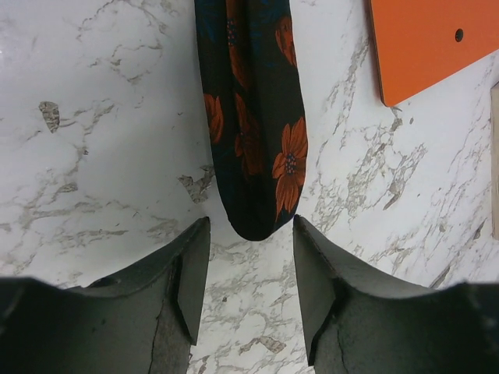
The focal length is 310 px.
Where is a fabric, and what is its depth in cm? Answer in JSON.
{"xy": [255, 112], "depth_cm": 12.9}
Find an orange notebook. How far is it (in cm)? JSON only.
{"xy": [429, 39], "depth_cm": 19.2}
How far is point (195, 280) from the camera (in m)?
0.11
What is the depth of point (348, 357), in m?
0.07
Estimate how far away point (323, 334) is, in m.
0.09
